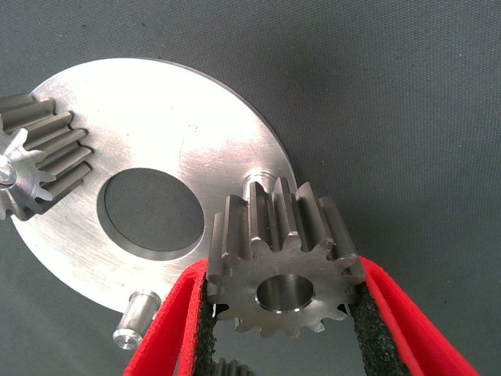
Which direction, left or right, is a sideways-moving arm going if it passes over the silver disc before the gear?
Answer: Right
If a divider were set up midway between the silver disc and the gear, which compartment would the silver disc end up in, from the camera's view: right or left?
Answer: Left
If you crop this photo a little at a time from the bottom edge, which of the gear or the silver disc gets cut off first?
Answer: The gear
To crop the gear out of the photo while keeping the silver disc, which edge should you trim from: bottom or top?
Answer: Bottom
